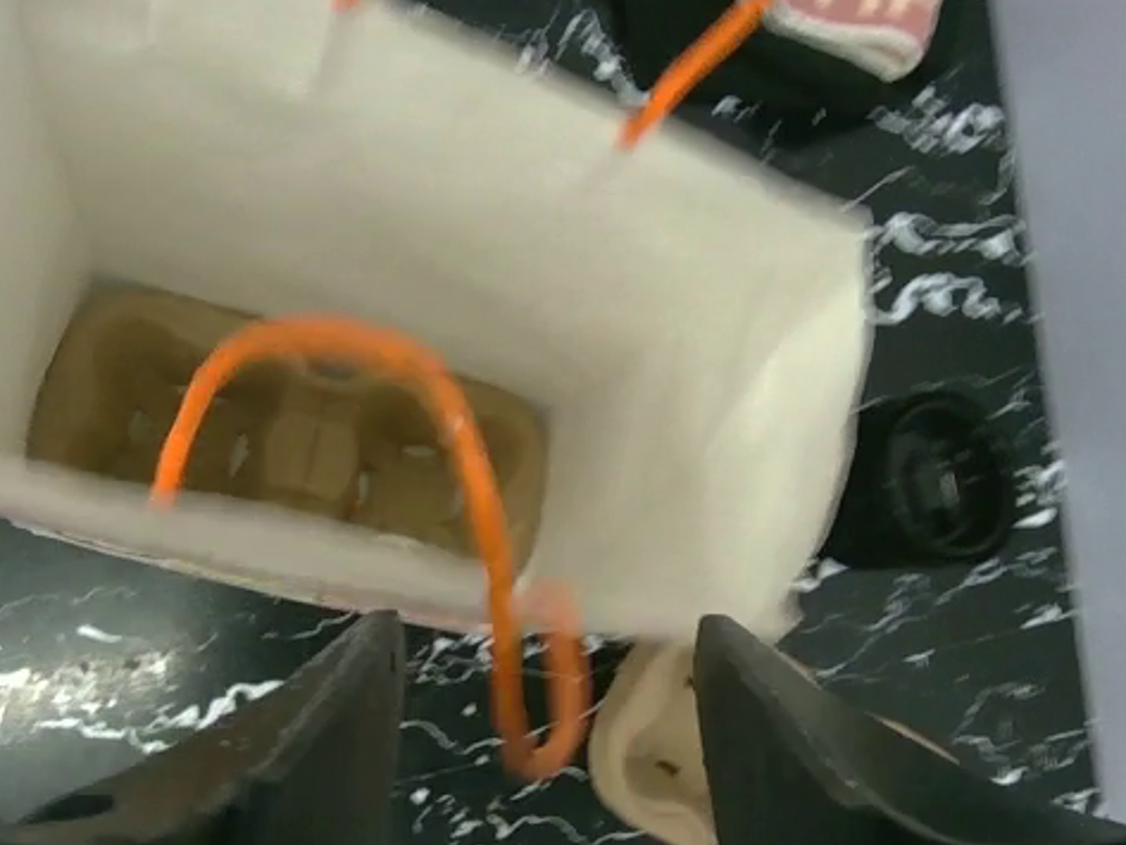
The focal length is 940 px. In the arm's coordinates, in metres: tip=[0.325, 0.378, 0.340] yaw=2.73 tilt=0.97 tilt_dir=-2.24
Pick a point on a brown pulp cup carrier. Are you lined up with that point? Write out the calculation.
Brown pulp cup carrier: at (303, 439)
Where the gripper would land, going straight down: (323, 584)
Offset right in the image ≈ -0.013 m
Offset up in the image ≈ 0.065 m
Image right, in the arm's axes = (cos(yaw), sin(yaw)) = (cos(2.73), sin(2.73)) = (-0.916, 0.400)
Image up, in the arm's axes = (-sin(yaw), cos(yaw)) = (-0.400, -0.916)
Move = offset right * image right + offset up * image up = -0.013 * (-0.916, 0.400) + 0.065 * (-0.400, -0.916) = (-0.014, -0.065) m
New position = tip + move = (0.325, 0.378) + (-0.014, -0.065) = (0.311, 0.313) m
Distance to move = sqrt((-0.014)^2 + (-0.065)^2) = 0.066 m
Lined up (within 0.02 m)? 0.066 >= 0.02, so no
